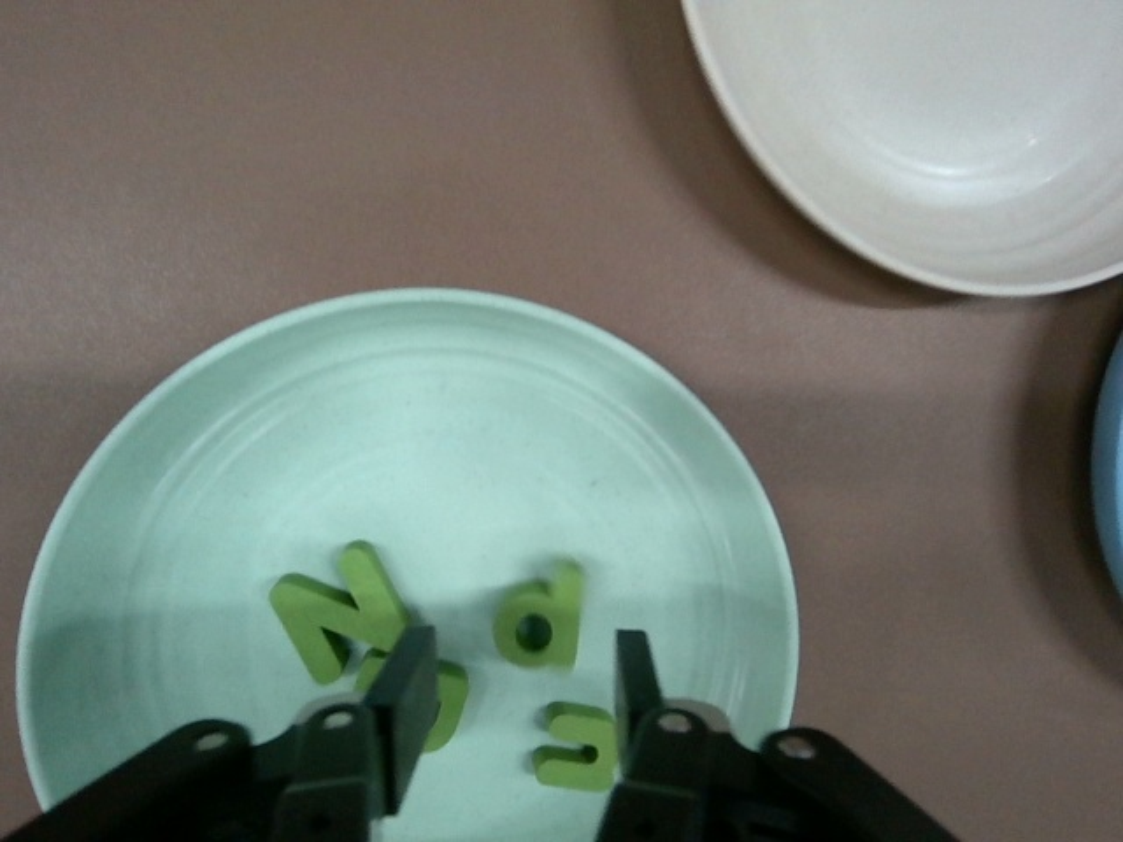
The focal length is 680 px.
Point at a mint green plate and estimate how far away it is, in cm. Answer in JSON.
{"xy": [478, 434], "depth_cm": 19.3}
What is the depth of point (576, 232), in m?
0.197
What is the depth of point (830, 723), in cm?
22.2
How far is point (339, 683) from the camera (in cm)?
19.4
